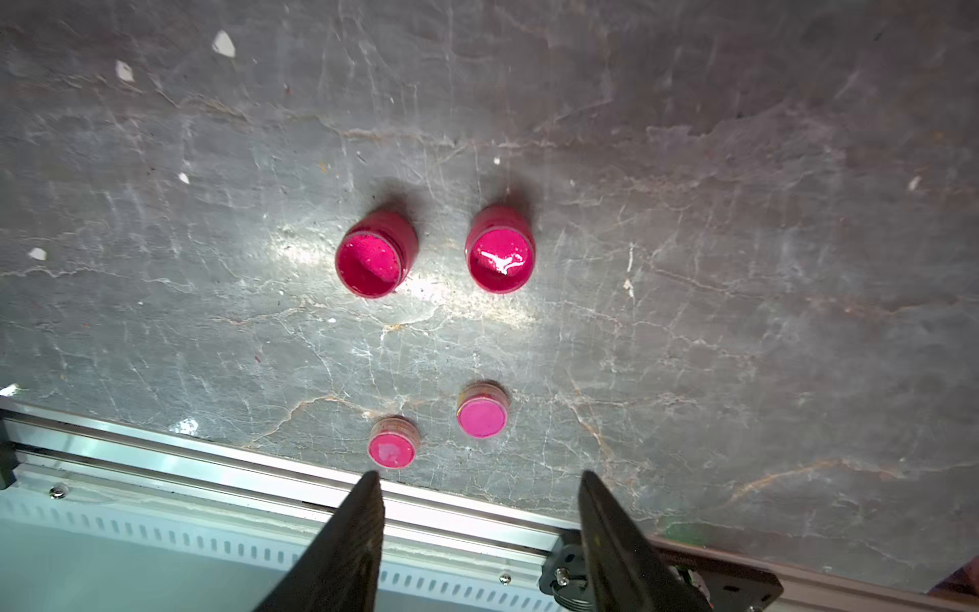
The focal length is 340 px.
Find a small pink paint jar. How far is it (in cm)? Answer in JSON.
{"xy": [484, 402], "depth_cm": 21.3}
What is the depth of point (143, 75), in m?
0.152
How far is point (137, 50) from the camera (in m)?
0.149
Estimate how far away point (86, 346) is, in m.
0.212
